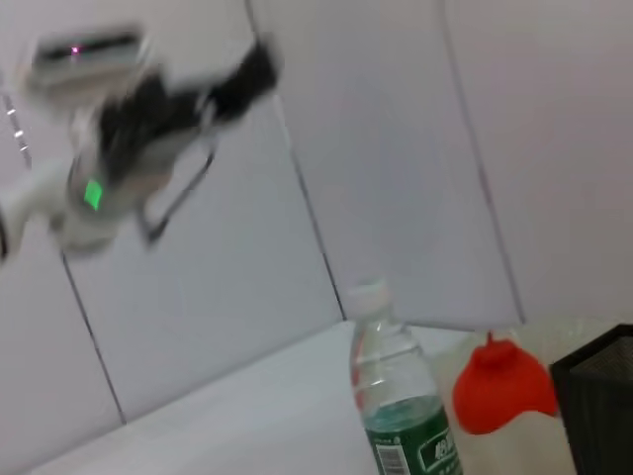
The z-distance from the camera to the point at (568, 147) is 608 mm.
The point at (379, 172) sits 860 mm from the camera.
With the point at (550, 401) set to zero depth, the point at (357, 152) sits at 381 mm.
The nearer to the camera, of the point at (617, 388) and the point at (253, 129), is the point at (617, 388).
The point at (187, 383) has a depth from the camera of 930 mm.
